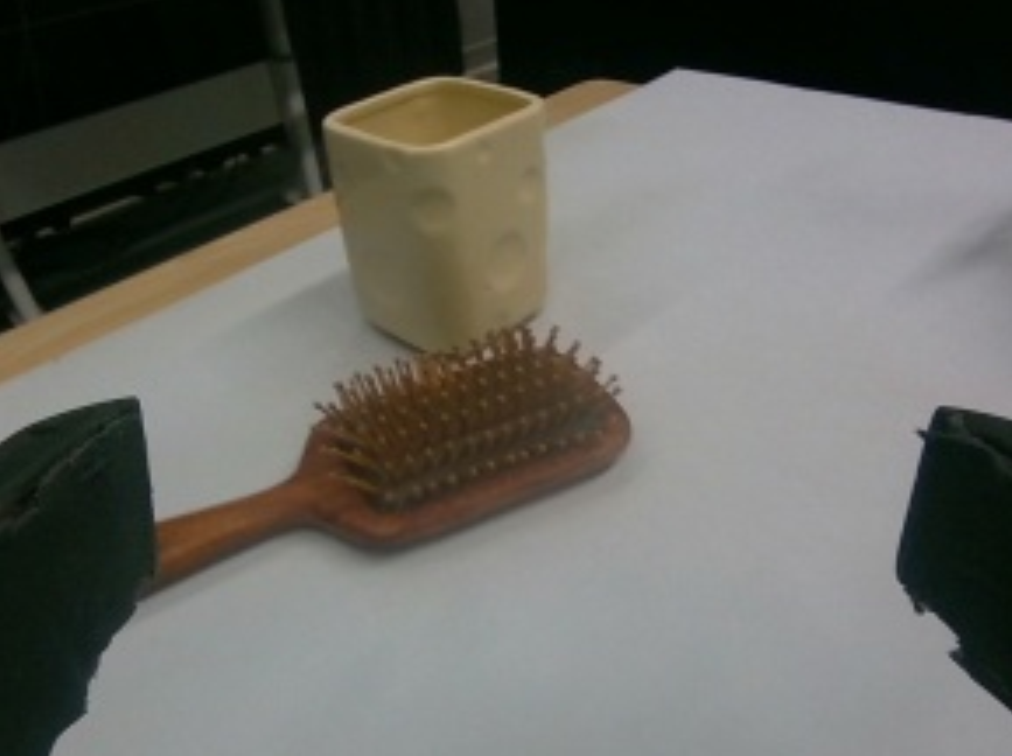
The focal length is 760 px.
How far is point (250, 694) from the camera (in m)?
0.250
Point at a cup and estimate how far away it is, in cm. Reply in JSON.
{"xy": [477, 134], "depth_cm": 32.0}
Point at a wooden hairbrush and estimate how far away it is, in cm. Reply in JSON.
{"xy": [474, 428], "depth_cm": 29.9}
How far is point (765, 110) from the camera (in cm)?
61.1
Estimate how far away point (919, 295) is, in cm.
39.0
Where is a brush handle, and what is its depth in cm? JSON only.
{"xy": [201, 537], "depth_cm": 28.4}
